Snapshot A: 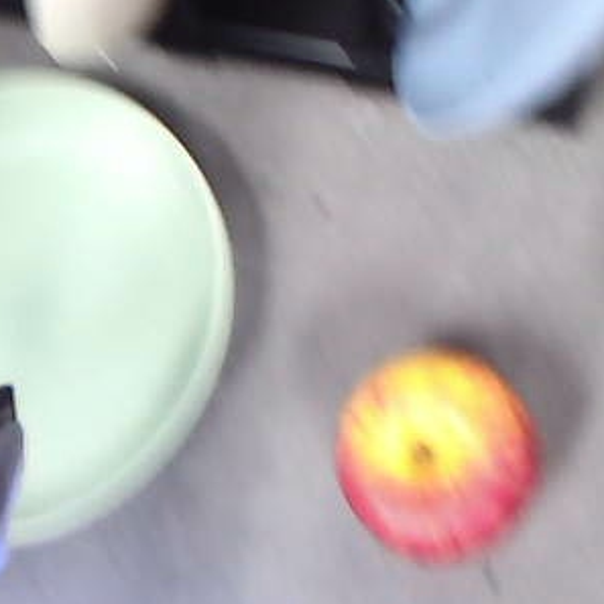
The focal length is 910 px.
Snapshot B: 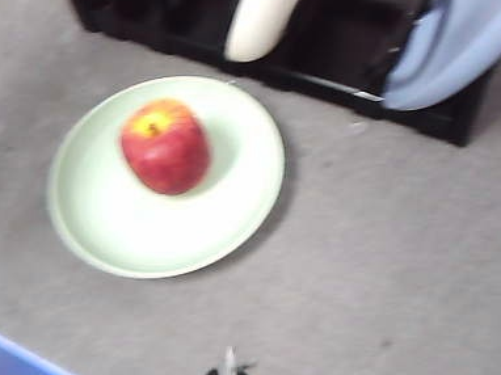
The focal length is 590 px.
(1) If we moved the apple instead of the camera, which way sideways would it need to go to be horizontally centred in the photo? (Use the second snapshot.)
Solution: right
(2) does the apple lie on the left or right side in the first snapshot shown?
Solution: right
